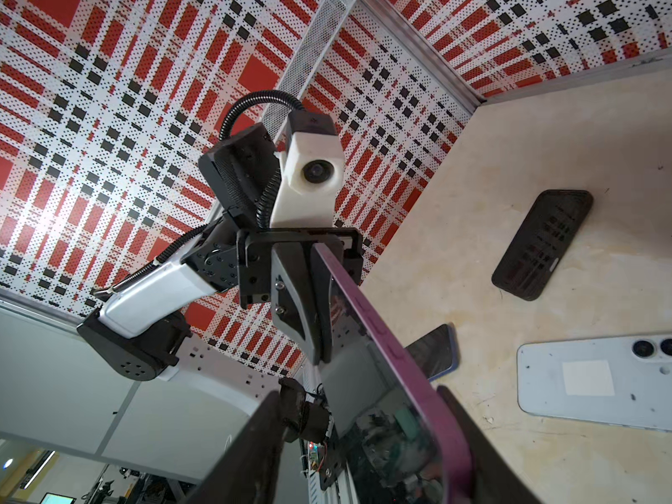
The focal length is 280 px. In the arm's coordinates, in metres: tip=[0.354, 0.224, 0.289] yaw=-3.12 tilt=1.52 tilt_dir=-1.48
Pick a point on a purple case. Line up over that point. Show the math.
Purple case: at (410, 366)
Spot straight below the gripper: (363, 413)
Error right in the image ≈ 0.027 m
Error up in the image ≈ -0.001 m
Image right, in the arm's axes = (cos(yaw), sin(yaw)) = (cos(-3.12), sin(-3.12)) = (-1.000, -0.022)
Image up, in the arm's axes = (-sin(yaw), cos(yaw)) = (0.022, -1.000)
Move = error right * image right + error up * image up = 0.027 * (-1.000, -0.022) + (-0.001) * (0.022, -1.000) = (-0.027, 0.000) m
Target = tip + move = (0.354, 0.224) + (-0.027, 0.000) = (0.327, 0.224) m
Distance to move = sqrt((-0.027)^2 + 0.000^2) = 0.027 m
Lined up before moving (within 0.02 m)? 0.027 >= 0.02, so no
